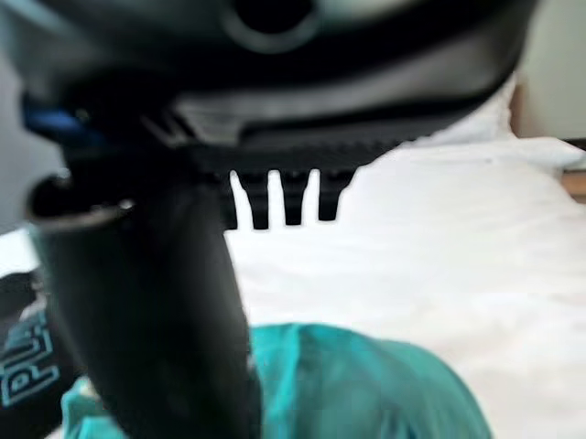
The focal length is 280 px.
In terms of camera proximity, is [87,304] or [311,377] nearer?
[87,304]

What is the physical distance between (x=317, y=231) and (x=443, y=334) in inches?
13.84

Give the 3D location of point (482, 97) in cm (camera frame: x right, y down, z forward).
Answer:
(3.7, -2.6, 5.4)

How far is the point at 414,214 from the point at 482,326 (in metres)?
0.372

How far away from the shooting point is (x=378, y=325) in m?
0.313

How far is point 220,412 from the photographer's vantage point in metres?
0.091

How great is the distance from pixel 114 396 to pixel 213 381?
0.089 ft

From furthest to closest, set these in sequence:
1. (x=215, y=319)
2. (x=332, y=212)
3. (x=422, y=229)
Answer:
(x=422, y=229) > (x=332, y=212) > (x=215, y=319)

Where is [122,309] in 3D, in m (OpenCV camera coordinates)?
(-0.040, 0.019, 0.065)

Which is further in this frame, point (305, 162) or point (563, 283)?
point (563, 283)

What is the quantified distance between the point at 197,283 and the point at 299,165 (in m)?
0.044

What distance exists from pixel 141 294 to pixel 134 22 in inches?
2.13

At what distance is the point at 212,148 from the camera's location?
0.216 feet

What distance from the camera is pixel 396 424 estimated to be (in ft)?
0.531

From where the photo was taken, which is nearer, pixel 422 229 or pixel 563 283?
pixel 563 283

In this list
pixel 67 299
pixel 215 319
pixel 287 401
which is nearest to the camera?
pixel 67 299

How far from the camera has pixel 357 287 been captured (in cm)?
38.5

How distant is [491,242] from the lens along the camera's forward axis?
1.496 feet

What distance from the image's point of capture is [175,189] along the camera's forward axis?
2.73 inches

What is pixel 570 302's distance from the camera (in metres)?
0.307

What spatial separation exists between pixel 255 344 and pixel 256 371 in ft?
0.400

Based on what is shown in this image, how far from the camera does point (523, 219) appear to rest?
1.757ft

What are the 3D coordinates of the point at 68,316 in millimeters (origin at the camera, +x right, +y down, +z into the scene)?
(-51, 20, 62)
